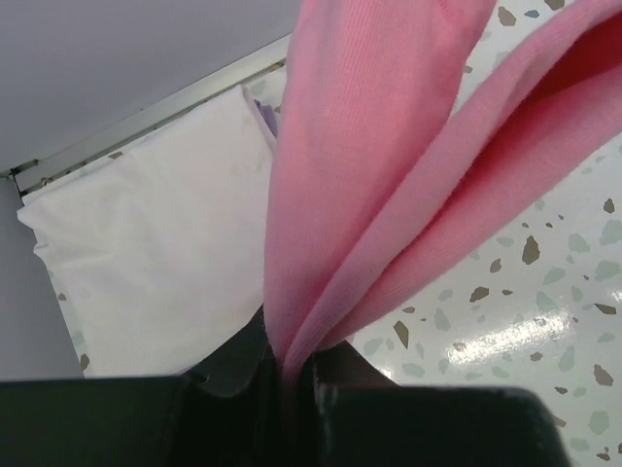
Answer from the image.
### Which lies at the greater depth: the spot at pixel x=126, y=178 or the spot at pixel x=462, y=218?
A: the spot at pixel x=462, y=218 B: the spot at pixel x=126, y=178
B: the spot at pixel x=126, y=178

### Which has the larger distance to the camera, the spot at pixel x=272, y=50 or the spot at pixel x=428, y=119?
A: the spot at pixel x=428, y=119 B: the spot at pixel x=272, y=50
B: the spot at pixel x=272, y=50

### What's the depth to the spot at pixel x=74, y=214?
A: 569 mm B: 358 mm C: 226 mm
B: 358 mm

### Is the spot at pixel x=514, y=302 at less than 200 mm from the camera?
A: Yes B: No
B: No

